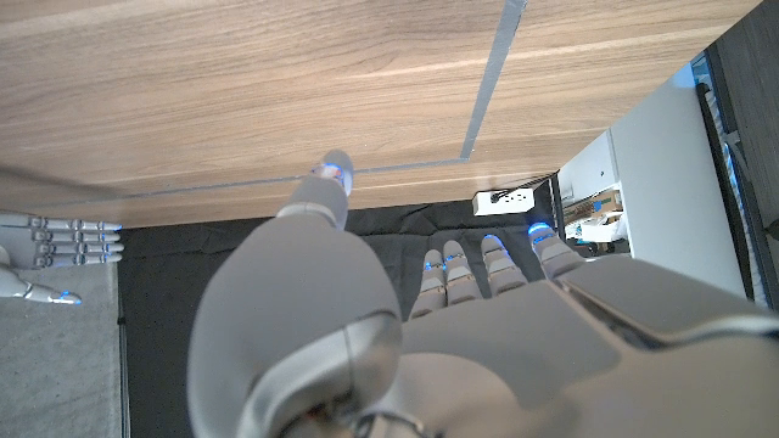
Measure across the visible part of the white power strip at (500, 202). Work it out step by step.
True span ≈ 15.1 cm
Endpoints: (472, 204), (533, 200)
Span in the image = sqrt((533 - 472)^2 + (204 - 200)^2) = 61 px
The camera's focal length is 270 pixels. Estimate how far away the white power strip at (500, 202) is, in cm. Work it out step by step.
Depth = focal length * true span / span in the image = 270 * 15.1 / 61 = 66.8 cm
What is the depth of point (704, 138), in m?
1.37
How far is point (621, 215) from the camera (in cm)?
145.0
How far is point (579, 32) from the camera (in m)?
0.26
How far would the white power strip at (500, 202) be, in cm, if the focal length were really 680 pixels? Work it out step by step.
Depth = focal length * true span / span in the image = 680 * 15.1 / 61 = 168.3 cm
